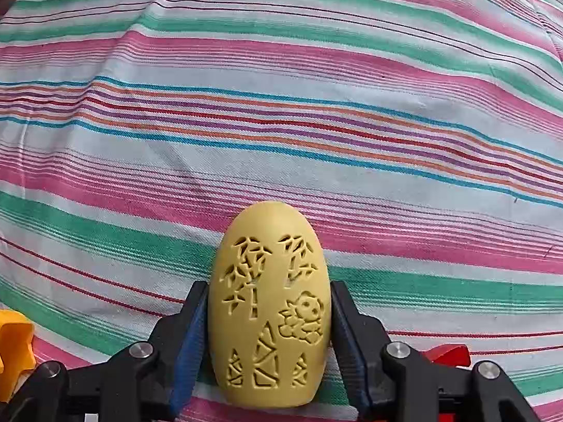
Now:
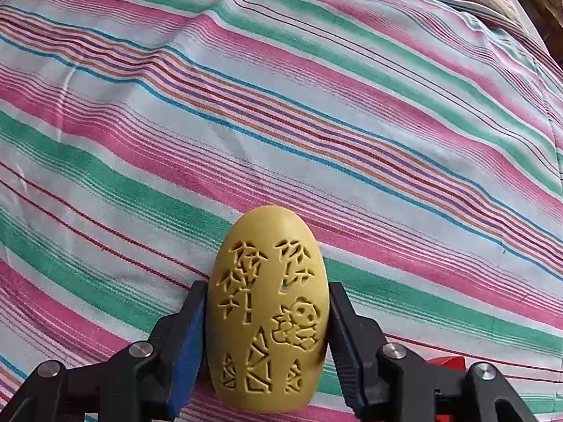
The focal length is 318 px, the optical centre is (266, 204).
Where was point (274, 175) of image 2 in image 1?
[216, 178]
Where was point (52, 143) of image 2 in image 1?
[19, 201]
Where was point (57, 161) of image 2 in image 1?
[25, 218]
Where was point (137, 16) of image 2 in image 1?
[73, 53]
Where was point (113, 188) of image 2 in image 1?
[71, 230]
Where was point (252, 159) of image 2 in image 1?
[191, 167]
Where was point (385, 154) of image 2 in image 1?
[343, 121]
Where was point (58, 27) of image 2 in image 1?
[9, 87]
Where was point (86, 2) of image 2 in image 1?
[29, 55]
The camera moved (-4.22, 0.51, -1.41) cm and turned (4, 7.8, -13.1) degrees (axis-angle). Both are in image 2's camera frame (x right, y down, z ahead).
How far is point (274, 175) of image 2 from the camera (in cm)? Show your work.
Same point in image 1: (216, 178)
Lens distortion: small
Without the rotation = (216, 178) rotated by (-4, -7.8, 13.1) degrees = (176, 184)
Shift in x = 176 - 274 = -98 px
Pixels from centre = 176 - 266 = -90 px
Depth = (focal length · move right - pixels from centre · move ahead) / shift = (318 · (-4.22) - (-90) · (-1.41)) / (-98) = (-1341.96 - 126.9) / (-98) = -1468.86 / (-98) = 15.0 cm
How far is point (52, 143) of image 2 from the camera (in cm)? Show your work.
Same point in image 1: (19, 201)
Lens distortion: too large to triangulate
Depth by eye ≈ 13.2 cm
